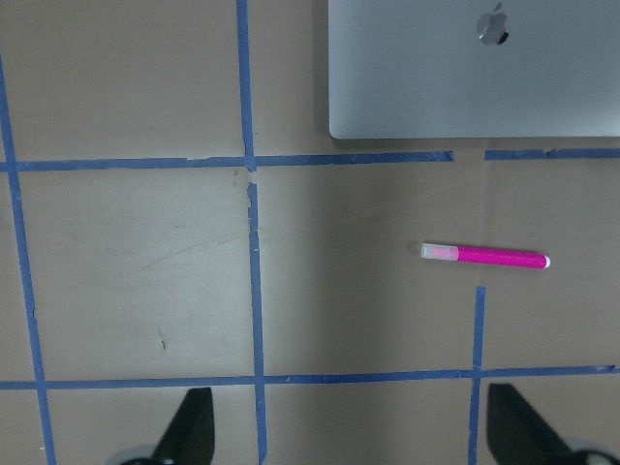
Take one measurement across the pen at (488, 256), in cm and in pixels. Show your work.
Physical span ≈ 13.5 cm
Endpoints: (421, 250), (550, 262)
Apparent span = √((550 − 421)² + (262 − 250)²) = 130 px
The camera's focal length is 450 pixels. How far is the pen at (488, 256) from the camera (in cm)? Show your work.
Distance = focal length × physical span ÷ apparent span = 450 × 13.5 ÷ 130 = 46.7 cm
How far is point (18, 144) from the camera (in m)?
0.45
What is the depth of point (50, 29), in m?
0.43
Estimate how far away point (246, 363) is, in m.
0.49
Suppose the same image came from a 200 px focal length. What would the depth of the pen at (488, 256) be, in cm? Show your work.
Distance = focal length × physical span ÷ apparent span = 200 × 13.5 ÷ 130 = 20.8 cm
